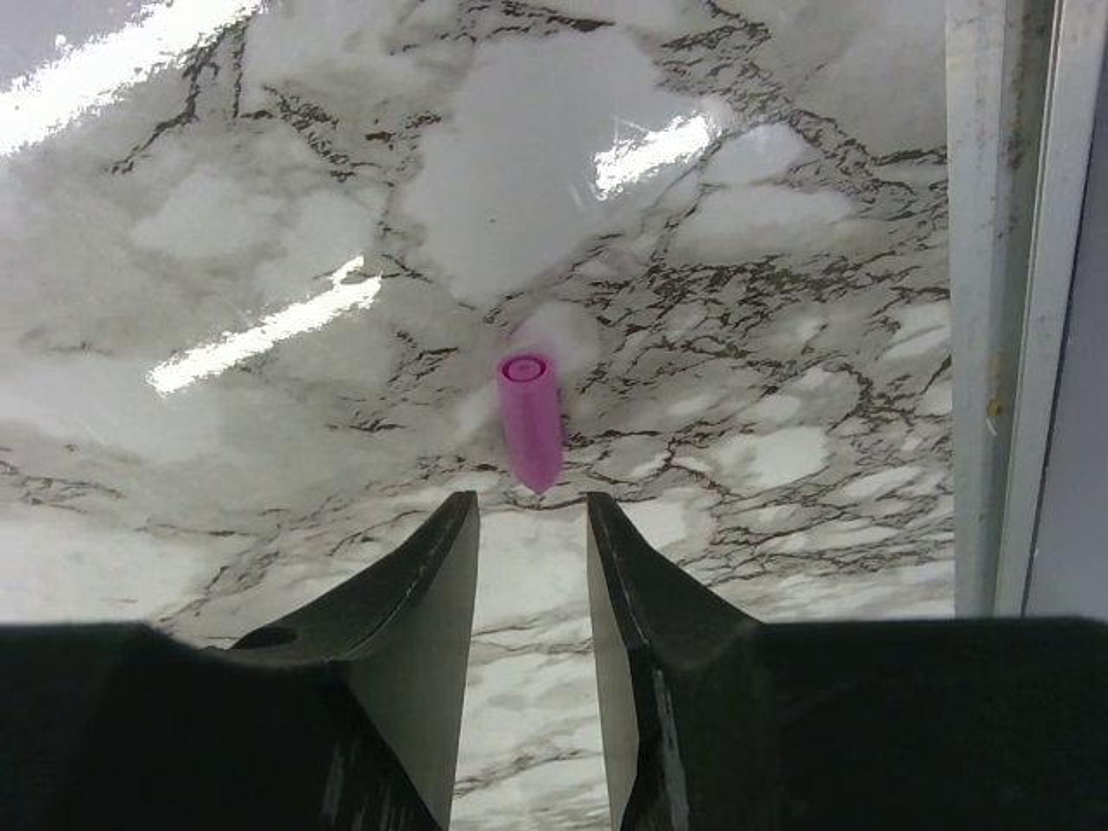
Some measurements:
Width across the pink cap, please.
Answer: 1.3 cm
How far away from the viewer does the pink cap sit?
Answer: 14.8 cm
